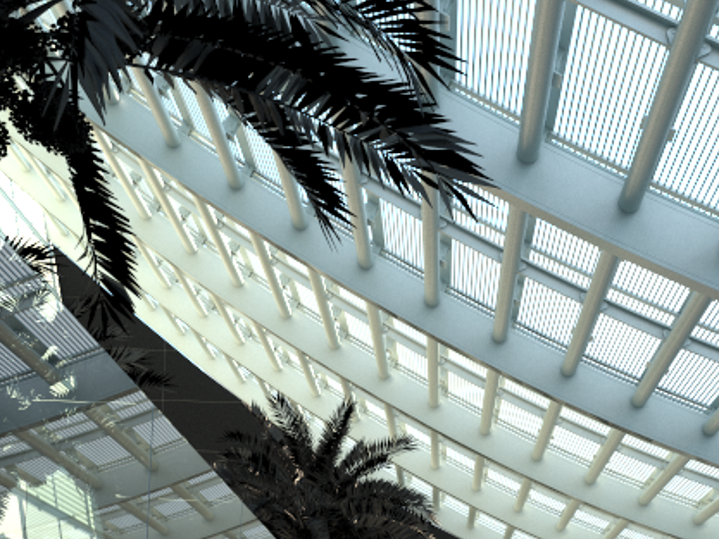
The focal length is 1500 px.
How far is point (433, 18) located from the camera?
11.7 metres

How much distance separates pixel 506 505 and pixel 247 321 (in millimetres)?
6517

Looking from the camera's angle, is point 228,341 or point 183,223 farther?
point 228,341

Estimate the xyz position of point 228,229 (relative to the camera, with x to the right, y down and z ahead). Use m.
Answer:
(-1.91, -0.54, 22.87)

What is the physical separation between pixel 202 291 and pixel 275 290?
8.10m

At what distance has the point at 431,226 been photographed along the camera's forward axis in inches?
636

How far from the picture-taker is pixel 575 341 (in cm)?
1720

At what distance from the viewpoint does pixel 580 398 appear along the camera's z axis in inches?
735

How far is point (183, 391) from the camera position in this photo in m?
38.3

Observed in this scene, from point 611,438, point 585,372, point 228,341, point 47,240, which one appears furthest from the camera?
point 47,240

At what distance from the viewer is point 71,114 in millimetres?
7942

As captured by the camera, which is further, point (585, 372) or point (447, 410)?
point (447, 410)

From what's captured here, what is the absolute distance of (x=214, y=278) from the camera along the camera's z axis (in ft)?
84.4

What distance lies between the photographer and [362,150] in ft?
28.5

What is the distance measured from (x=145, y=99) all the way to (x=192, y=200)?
14.8 feet

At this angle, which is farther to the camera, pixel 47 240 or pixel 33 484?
pixel 47 240

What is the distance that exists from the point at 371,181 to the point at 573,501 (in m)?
11.9

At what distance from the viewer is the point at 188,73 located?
865cm

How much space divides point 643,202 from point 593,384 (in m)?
6.09

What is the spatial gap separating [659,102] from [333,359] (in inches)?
585

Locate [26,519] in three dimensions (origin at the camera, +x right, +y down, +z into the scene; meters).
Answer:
(-0.99, 0.74, 4.51)

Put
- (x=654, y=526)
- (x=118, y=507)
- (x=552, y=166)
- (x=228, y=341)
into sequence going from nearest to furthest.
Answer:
(x=118, y=507) → (x=552, y=166) → (x=654, y=526) → (x=228, y=341)

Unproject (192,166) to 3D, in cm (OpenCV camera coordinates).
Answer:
(-208, -124, 1979)
